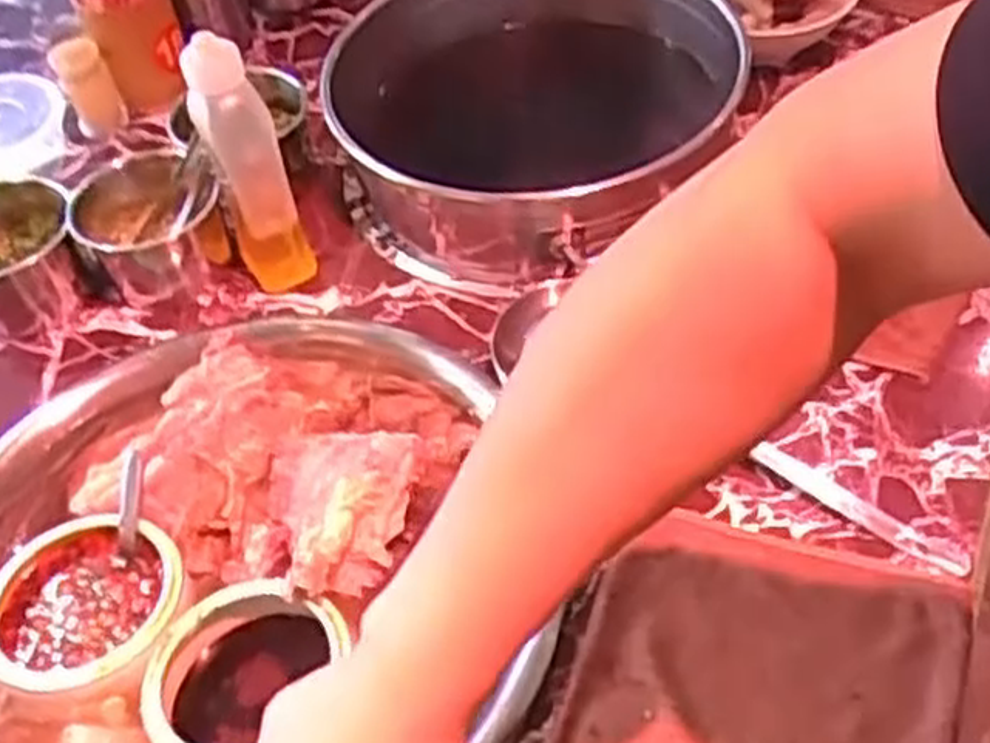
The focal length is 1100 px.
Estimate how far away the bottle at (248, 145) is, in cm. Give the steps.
Edges: (200, 32), (294, 289)
Actual size ≈ 20.5 cm
Size in pixels = √((294 − 200)² + (289 − 32)²) = 274 px
Distance = focal length × actual size ÷ size in pixels = 1100 × 20.5 ÷ 274 = 82.3 cm
